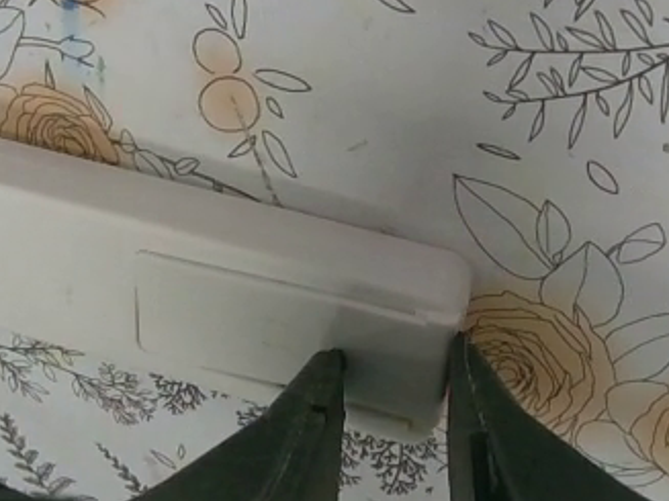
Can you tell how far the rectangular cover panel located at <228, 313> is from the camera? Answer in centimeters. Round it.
The depth is 15 cm.
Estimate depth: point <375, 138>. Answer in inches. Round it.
Depth: 6 in.
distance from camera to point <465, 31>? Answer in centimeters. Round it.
Looks like 14 cm.
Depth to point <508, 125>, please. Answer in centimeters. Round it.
It's about 14 cm away.
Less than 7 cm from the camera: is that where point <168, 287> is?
Nope.
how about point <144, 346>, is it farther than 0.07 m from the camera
Yep.
